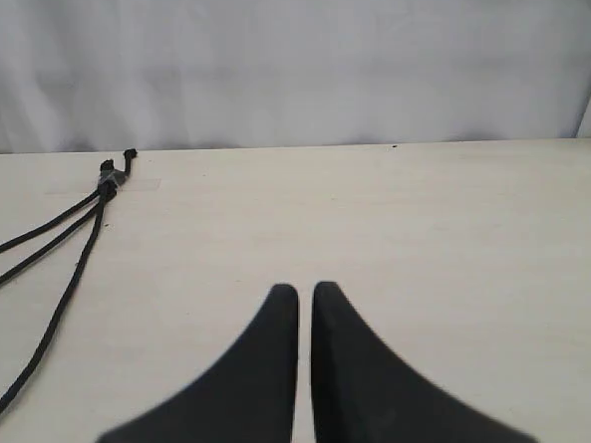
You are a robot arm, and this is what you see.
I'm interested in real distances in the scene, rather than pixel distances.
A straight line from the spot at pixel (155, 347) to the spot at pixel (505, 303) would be 29.4 cm long.
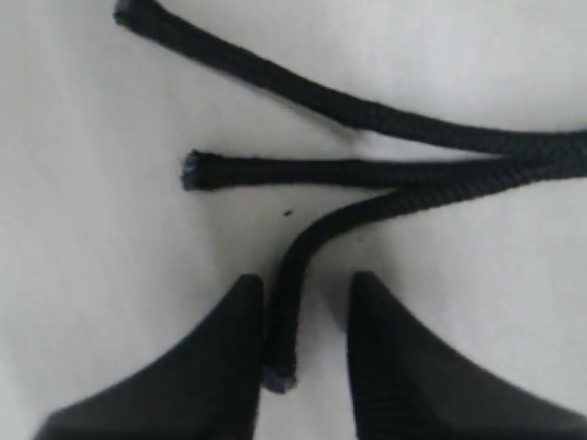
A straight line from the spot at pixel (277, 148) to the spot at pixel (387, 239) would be 3.9 cm long.
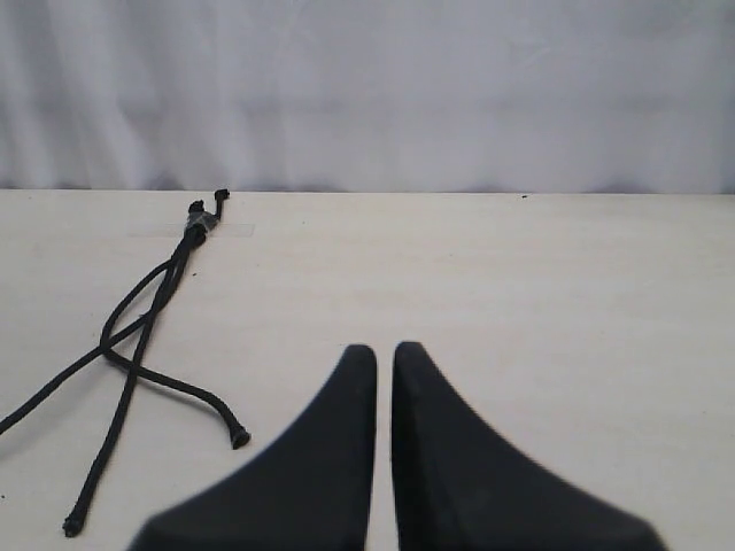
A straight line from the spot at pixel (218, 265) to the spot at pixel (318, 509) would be 54.3 cm long.
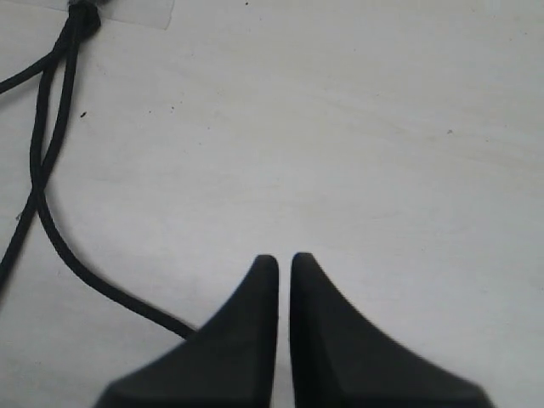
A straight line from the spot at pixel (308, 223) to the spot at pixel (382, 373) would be 22.6 cm long.
